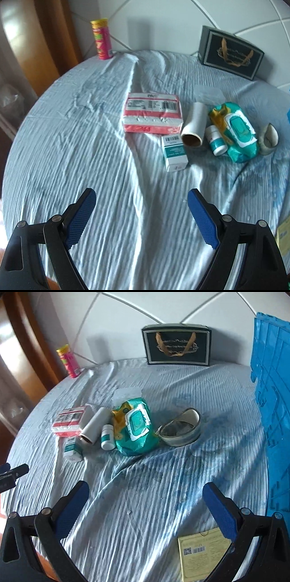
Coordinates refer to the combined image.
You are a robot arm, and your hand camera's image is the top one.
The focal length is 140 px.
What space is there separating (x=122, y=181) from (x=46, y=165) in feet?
0.634

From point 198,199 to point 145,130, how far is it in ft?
0.673

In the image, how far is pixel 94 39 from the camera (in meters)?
0.533

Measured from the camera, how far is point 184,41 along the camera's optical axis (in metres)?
0.502

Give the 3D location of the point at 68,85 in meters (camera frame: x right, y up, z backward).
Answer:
(-0.289, 0.231, -0.431)

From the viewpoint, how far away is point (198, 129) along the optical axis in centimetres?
25.0

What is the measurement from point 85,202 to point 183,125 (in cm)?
25.5

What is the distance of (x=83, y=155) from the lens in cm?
27.5

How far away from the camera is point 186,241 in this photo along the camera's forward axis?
0.601ft

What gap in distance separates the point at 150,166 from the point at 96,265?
21.7 centimetres

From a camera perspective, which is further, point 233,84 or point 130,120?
point 233,84

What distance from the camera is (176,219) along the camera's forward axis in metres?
0.206

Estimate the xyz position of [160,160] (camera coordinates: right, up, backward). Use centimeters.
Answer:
(3.0, -3.0, -26.6)

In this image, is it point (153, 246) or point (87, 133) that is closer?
point (153, 246)

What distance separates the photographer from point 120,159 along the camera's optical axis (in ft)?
0.878

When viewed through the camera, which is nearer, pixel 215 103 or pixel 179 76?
pixel 215 103

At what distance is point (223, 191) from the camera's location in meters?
0.227
